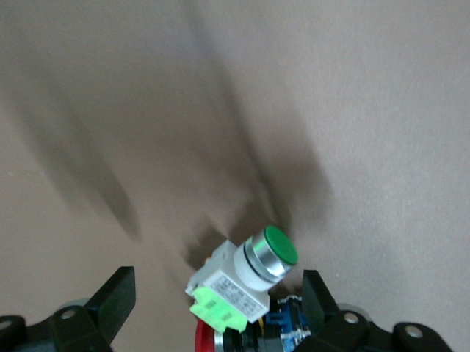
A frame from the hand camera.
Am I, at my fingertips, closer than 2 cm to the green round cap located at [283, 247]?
No.
